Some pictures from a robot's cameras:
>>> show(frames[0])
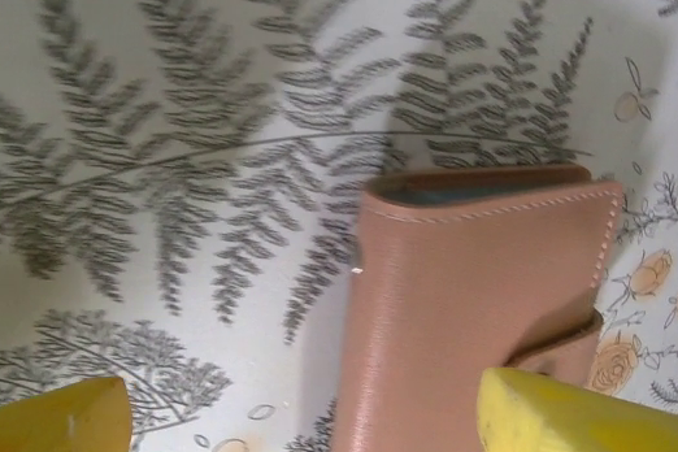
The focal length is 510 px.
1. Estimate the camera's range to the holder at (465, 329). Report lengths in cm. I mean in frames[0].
11.7 cm
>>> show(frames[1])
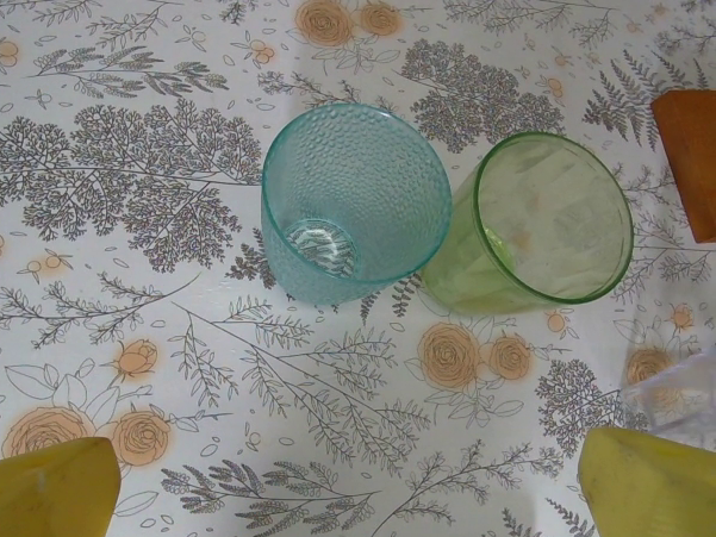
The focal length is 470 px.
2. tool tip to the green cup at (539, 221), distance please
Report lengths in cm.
21.3 cm
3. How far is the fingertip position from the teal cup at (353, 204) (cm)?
17.9 cm
